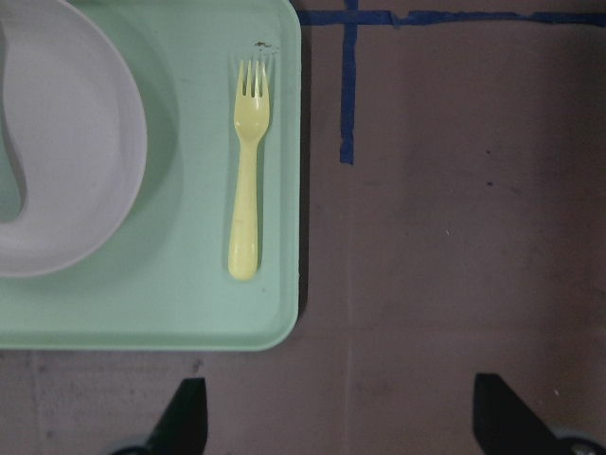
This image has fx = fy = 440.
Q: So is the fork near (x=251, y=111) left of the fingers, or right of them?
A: left
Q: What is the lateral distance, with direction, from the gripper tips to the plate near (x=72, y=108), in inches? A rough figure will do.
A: left by 7 in
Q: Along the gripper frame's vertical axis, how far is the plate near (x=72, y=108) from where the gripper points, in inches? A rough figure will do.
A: up by 5 in
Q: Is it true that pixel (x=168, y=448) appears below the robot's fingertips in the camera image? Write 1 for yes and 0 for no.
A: 1
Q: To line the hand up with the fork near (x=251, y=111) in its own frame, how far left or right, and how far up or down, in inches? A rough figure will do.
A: left by 2 in / up by 5 in
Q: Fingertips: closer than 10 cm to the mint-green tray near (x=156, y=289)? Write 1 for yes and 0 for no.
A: 0
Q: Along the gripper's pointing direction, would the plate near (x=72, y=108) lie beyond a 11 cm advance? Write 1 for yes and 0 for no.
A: 1
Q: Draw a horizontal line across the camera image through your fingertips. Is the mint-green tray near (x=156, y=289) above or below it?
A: above
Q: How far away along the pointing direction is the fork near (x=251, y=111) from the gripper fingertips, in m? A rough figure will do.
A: 0.17 m
